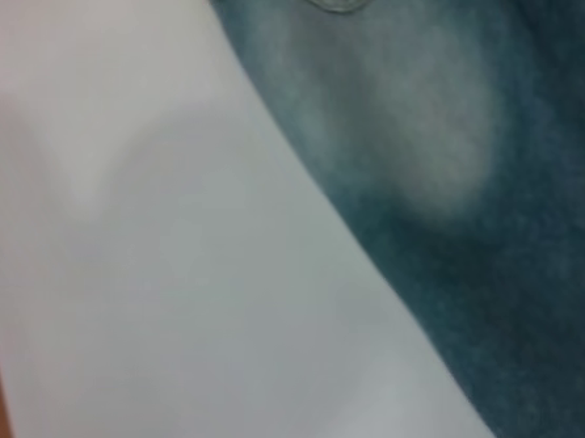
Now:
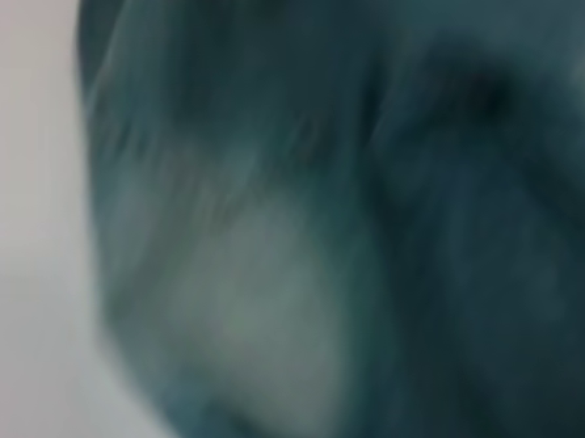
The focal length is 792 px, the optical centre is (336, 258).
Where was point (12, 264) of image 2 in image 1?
[192, 93]
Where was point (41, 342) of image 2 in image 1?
[233, 149]
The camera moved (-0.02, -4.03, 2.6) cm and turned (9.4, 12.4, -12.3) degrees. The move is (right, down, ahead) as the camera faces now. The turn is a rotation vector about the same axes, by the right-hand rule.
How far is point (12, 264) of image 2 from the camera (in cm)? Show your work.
In image 1: (192, 93)
Lens distortion: small
Without the rotation = (192, 93) rotated by (-9.4, -12.4, 12.3) degrees = (39, 172)
Disparity in y = 172 − 264 = -92 px
Pixels from centre = 172 − 258 = -86 px
Depth = (focal length × move down − pixels from centre × move ahead) ÷ disparity = (792 × (-4.03) − (-86) × 2.6) ÷ (-92) = (-3191.76 − (-223.6)) ÷ (-92) = -2968.16 ÷ (-92) = 32.3 cm
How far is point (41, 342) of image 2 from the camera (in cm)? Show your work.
In image 1: (233, 149)
Lens distortion: small
Without the rotation = (233, 149) rotated by (-9.4, -12.4, 12.3) degrees = (67, 238)
Disparity in y = 238 − 342 = -104 px
Pixels from centre = 238 − 258 = -20 px
Depth = (focal length × move down − pixels from centre × move ahead) ÷ disparity = (792 × (-4.03) − (-20) × 2.6) ÷ (-104) = (-3191.76 − (-52)) ÷ (-104) = -3139.76 ÷ (-104) = 30.2 cm
